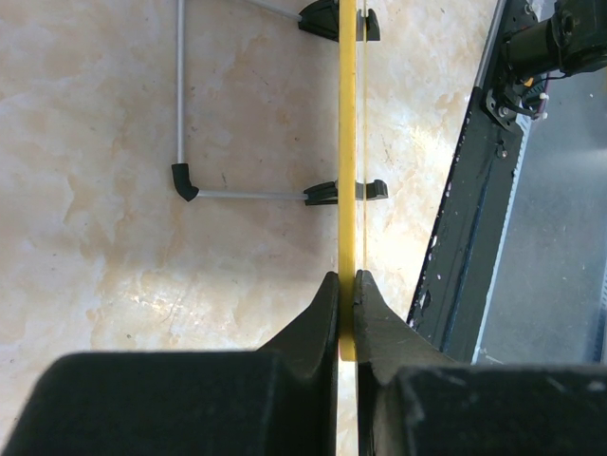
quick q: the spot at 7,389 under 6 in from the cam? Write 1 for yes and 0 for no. 0
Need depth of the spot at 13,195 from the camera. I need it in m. Depth: 0.241 m.
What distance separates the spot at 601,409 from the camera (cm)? Maybe 2.9 cm.
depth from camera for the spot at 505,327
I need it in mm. 507 mm or so.
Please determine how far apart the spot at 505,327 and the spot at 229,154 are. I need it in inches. Somewhere around 16.4 in.
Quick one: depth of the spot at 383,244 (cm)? Looks like 39.5 cm.
